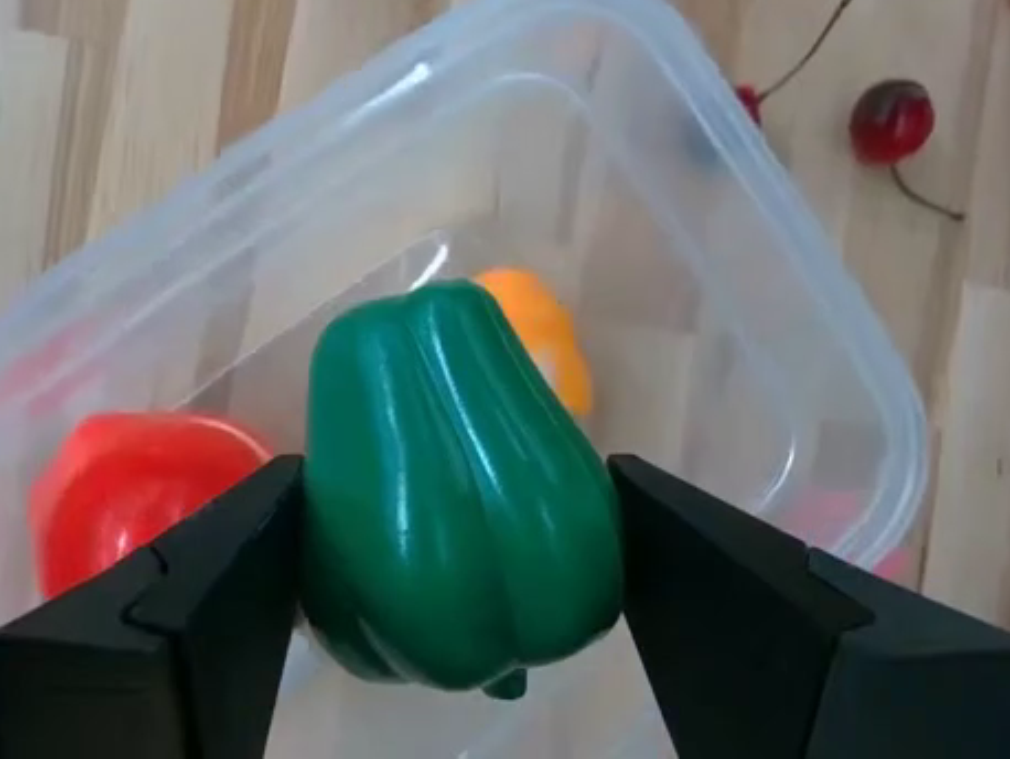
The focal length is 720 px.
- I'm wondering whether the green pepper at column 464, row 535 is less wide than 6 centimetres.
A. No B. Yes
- B
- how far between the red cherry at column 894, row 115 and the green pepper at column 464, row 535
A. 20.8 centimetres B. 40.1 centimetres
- A
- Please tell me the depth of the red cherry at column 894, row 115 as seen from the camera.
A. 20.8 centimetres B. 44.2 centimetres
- A
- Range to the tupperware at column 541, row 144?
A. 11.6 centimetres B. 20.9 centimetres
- B
